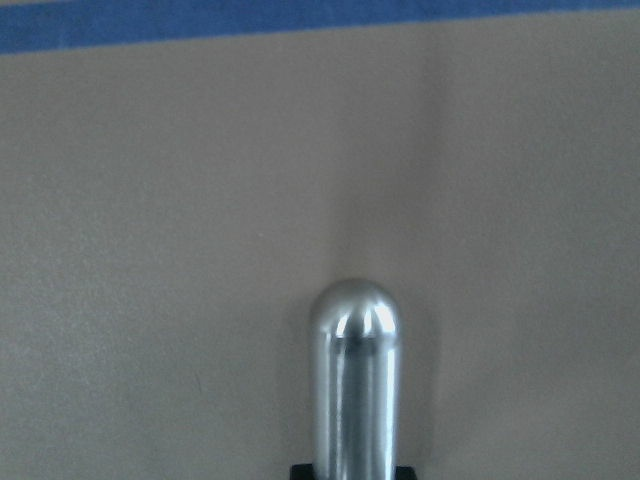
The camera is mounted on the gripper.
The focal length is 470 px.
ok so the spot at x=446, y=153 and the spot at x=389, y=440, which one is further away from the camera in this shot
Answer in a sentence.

Between the spot at x=446, y=153 and the spot at x=389, y=440, the one lying at greater depth is the spot at x=389, y=440.

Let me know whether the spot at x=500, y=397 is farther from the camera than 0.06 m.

yes

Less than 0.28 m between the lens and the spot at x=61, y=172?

yes

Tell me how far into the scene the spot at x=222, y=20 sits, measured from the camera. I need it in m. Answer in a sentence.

From where the picture was taken, the spot at x=222, y=20 is about 0.110 m away.

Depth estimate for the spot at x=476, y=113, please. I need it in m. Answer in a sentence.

The spot at x=476, y=113 is at a depth of 0.119 m.

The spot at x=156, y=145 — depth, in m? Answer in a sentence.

The spot at x=156, y=145 is at a depth of 0.122 m.

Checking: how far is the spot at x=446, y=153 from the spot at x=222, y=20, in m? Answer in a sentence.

Taking depth into account, the spot at x=446, y=153 and the spot at x=222, y=20 are 0.065 m apart.

